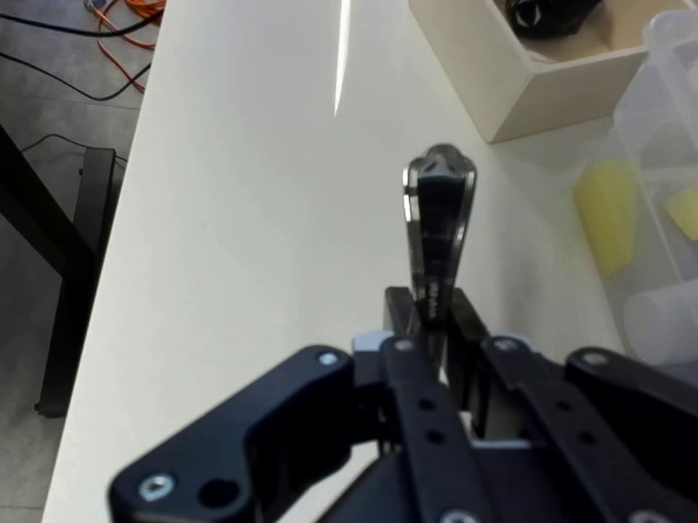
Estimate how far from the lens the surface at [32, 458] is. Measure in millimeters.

987 millimeters

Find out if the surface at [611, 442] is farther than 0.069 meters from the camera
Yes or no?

yes

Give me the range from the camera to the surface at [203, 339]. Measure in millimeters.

266 millimeters

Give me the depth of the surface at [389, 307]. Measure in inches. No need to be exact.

6 inches

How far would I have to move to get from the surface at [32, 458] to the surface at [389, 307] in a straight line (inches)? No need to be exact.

43 inches

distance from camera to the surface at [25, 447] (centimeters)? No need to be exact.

99 centimeters

